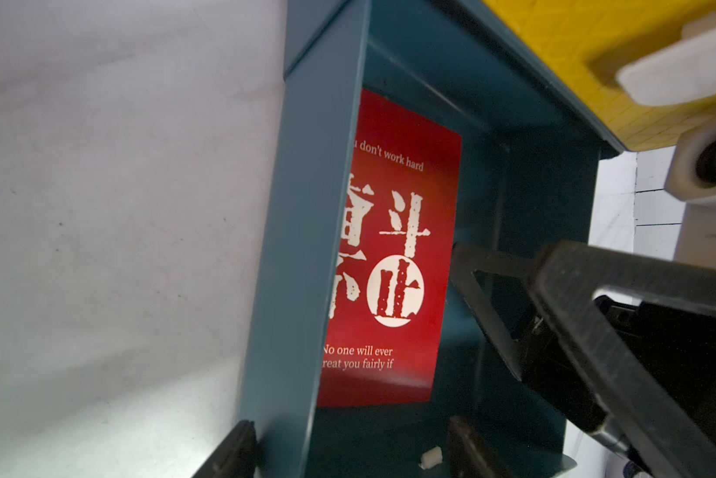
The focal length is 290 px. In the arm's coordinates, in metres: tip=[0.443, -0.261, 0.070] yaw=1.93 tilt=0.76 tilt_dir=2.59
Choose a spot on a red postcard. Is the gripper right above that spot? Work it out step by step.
Red postcard: pixel (393, 259)
Where the gripper would land: (278, 378)
Error right in the image ≈ 0.051 m
Error up in the image ≈ 0.050 m
Image right, in the arm's axes = (cos(yaw), sin(yaw)) = (cos(1.93), sin(1.93)) = (-0.352, 0.936)
Image up, in the arm's axes = (-sin(yaw), cos(yaw)) = (-0.936, -0.352)
Move = error right * image right + error up * image up = 0.051 * (-0.352, 0.936) + 0.050 * (-0.936, -0.352) = (-0.065, 0.030) m
Goal = tip + move = (0.443, -0.261) + (-0.065, 0.030) = (0.378, -0.231) m
Distance to move = sqrt((-0.065)^2 + 0.030^2) = 0.072 m
Lined up (within 0.02 m)? 0.072 >= 0.02, so no
